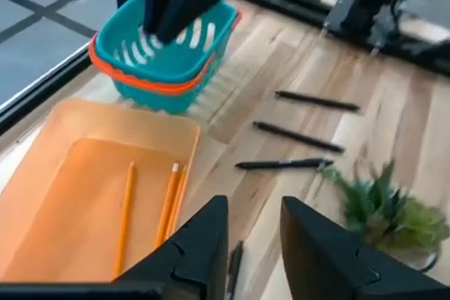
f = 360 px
Is the pencil located at (131, 169) less than 60 centimetres from the gripper's fingertips? Return a boolean.
True
fingertips—the orange tray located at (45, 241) distance?
Around 37.7 centimetres
